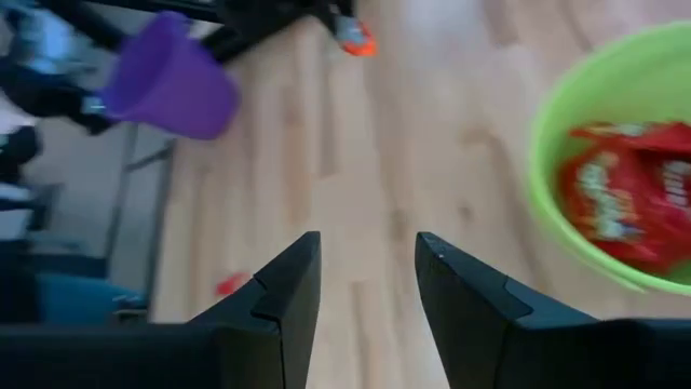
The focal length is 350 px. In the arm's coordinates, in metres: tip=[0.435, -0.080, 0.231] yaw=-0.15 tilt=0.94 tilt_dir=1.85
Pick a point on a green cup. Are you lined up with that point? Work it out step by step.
Green cup: pixel (627, 86)
Spot straight below the gripper: (492, 324)
Gap right in the image ≈ 0.119 m
Gap up in the image ≈ 0.128 m
Image right, in the arm's axes = (cos(yaw), sin(yaw)) = (cos(-0.15), sin(-0.15)) = (0.989, -0.149)
Image up, in the arm's axes = (-sin(yaw), cos(yaw)) = (0.149, 0.989)
Move = gap right × image right + gap up × image up = 0.119 × (0.989, -0.149) + 0.128 × (0.149, 0.989) = (0.137, 0.109) m
Goal = tip + move = (0.435, -0.080) + (0.137, 0.109) = (0.572, 0.029) m
Length of the move = √(0.137² + 0.109²) = 0.175 m
Lined up (within 0.02 m)? 0.175 ≥ 0.02, so no
